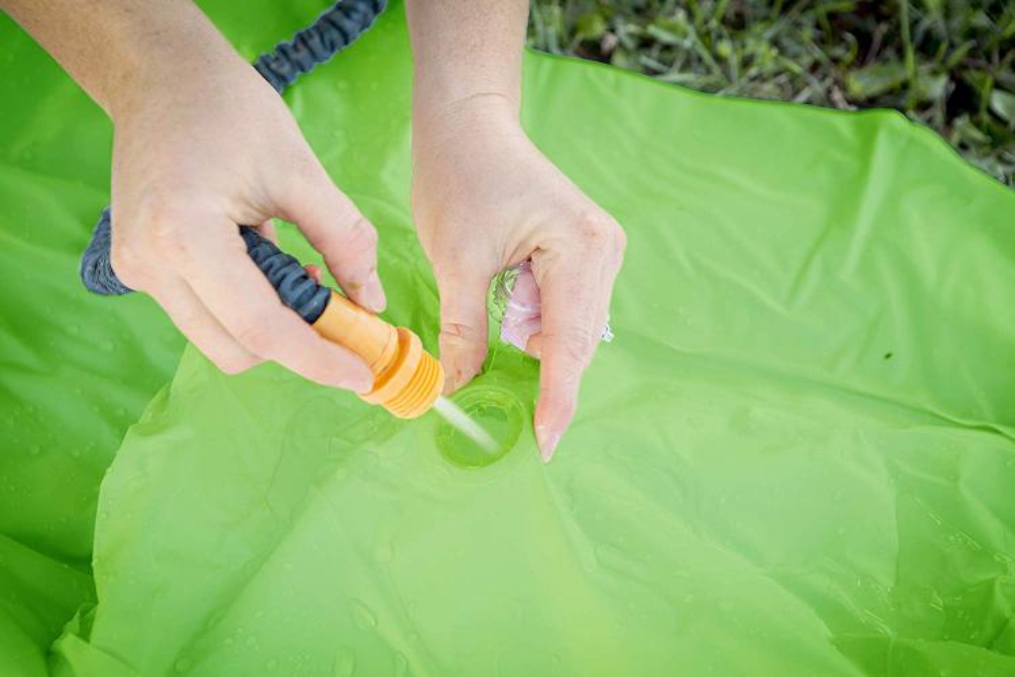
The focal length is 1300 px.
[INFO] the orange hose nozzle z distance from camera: 62cm
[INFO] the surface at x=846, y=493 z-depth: 78cm
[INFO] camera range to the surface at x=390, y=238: 86cm
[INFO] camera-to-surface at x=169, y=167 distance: 62cm
